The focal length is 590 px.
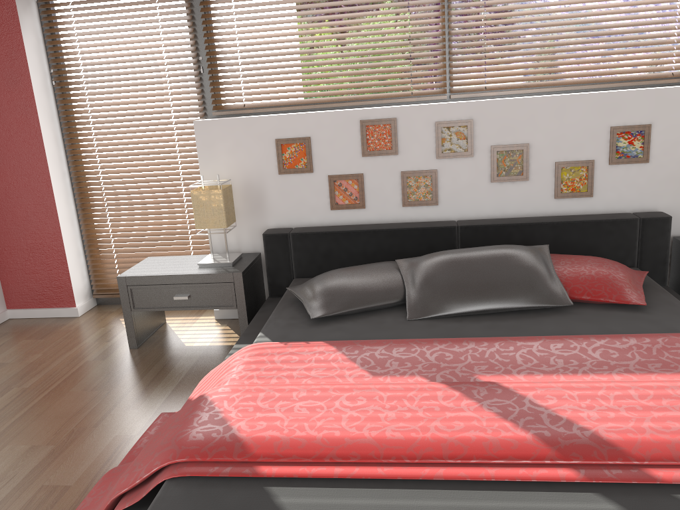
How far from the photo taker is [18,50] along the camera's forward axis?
3.46 metres

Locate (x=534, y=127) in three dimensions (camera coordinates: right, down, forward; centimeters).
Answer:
(104, -68, 314)

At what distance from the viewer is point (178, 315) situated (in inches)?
148

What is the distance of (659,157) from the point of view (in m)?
3.11

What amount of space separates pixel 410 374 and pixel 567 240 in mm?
1516

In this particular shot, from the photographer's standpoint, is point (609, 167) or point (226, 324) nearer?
point (609, 167)

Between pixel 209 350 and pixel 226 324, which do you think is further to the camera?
pixel 226 324

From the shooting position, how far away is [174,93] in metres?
3.60

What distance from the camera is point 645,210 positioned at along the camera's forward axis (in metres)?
3.19

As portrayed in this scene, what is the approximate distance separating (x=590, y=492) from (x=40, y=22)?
384 cm

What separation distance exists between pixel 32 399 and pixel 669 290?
3204 mm

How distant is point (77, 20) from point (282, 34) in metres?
1.27

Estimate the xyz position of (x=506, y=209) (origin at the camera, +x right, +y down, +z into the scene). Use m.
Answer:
(0.92, -0.25, 3.27)

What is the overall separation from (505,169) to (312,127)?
1.09m

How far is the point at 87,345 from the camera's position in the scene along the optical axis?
11.1 ft

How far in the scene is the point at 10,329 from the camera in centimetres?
373

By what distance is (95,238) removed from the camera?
154 inches

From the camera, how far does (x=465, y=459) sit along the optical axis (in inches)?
60.1

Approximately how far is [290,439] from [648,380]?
112cm

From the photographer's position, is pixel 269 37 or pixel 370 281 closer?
pixel 370 281

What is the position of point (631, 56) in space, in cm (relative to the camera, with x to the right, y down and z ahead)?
(161, -110, 326)

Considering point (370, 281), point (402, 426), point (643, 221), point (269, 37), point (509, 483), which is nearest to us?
point (509, 483)

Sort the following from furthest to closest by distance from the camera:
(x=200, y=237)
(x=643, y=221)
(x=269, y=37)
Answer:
(x=200, y=237)
(x=269, y=37)
(x=643, y=221)
